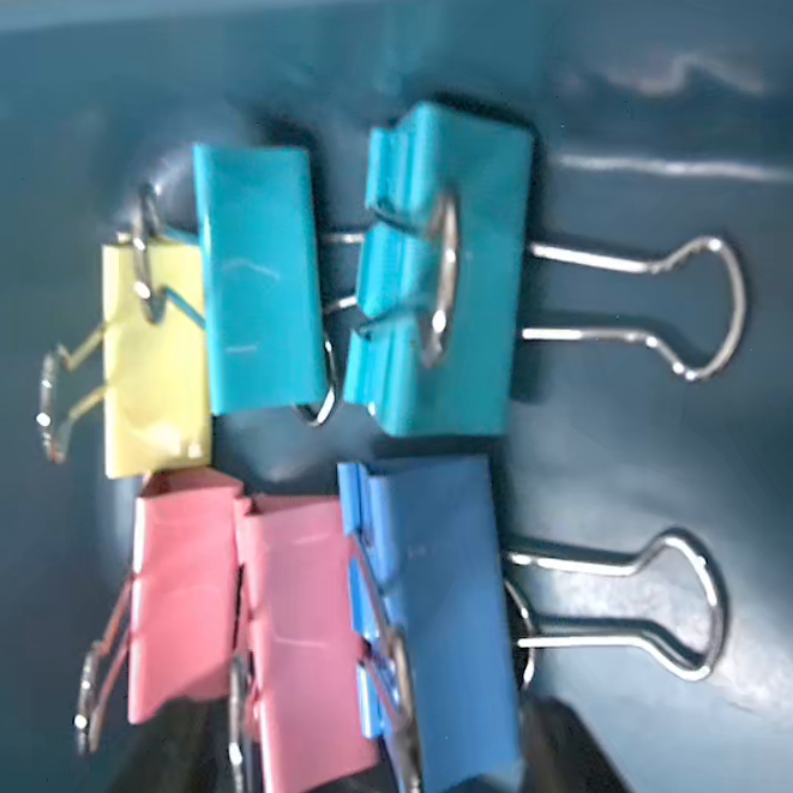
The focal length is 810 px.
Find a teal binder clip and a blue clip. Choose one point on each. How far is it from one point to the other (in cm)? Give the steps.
Teal binder clip: pixel (437, 288), depth ~ 13.5 cm
Blue clip: pixel (421, 514), depth ~ 14.5 cm
Gap in the image plane ~ 3.8 cm
Depth gap = 14.5 - 13.5 = 1.0 cm
Distance = sqrt(gap in the image plane**2 + depth gap**2) = sqrt(3.8**2 + 1.0**2) = 3.9 cm
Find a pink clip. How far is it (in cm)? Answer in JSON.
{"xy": [301, 638], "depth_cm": 16.0}
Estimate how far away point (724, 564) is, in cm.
13.2
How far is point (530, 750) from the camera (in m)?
0.094
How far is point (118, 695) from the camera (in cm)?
20.4
